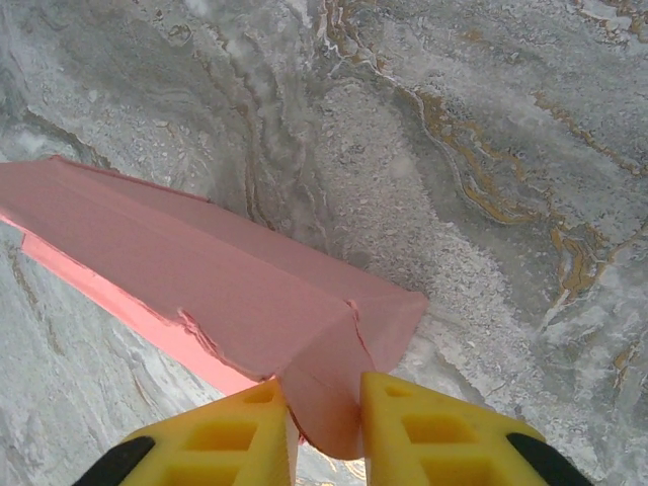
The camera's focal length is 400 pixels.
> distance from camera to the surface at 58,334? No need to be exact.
31 centimetres
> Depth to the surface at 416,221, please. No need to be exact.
20 centimetres
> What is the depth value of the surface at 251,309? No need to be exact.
10 centimetres
